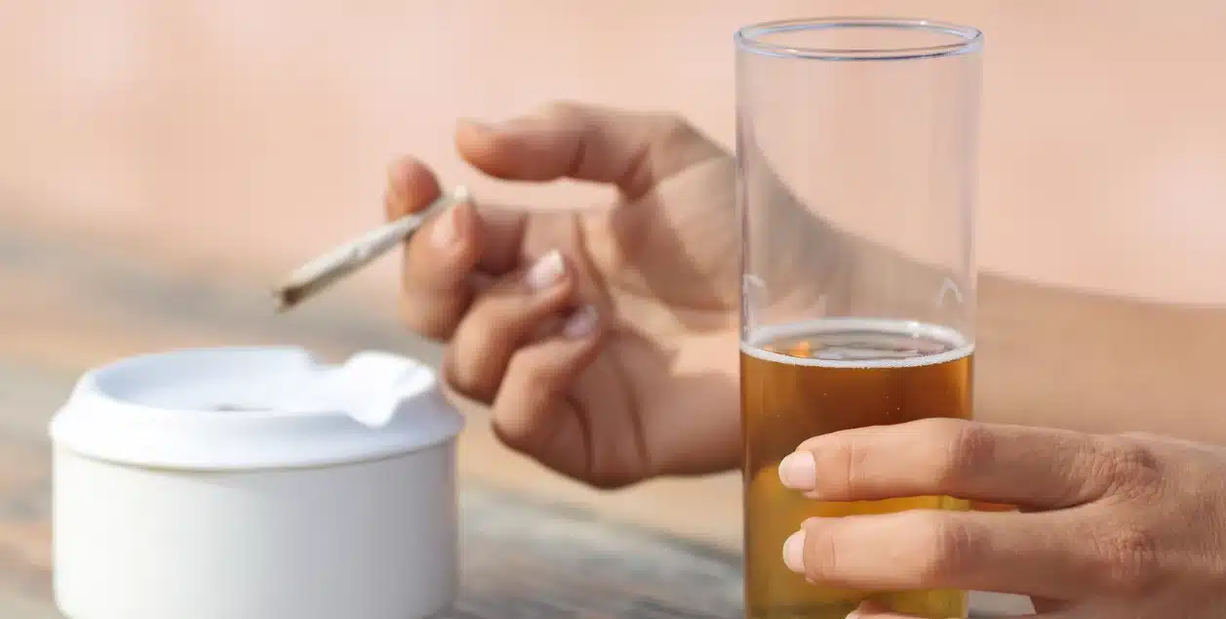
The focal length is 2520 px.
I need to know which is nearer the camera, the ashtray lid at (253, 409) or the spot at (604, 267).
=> the ashtray lid at (253, 409)
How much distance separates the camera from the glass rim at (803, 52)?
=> about 60.7 centimeters
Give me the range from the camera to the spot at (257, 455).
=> about 63.6 centimeters
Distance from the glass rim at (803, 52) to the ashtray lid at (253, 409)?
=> about 19.2 centimeters
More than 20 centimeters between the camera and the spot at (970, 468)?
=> yes
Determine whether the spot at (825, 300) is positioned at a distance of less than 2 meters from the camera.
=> yes
